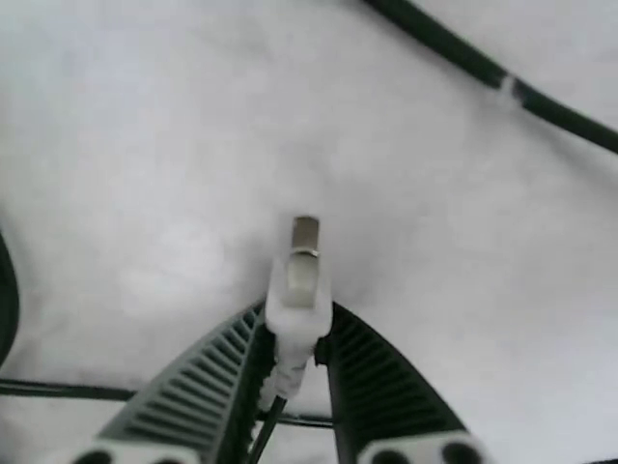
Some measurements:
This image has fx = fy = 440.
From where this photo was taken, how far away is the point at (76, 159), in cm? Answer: Around 8.4 centimetres.
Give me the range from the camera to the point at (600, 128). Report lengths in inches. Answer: Somewhere near 3.7 inches.
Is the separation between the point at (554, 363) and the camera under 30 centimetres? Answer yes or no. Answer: yes
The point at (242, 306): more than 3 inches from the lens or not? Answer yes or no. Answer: yes
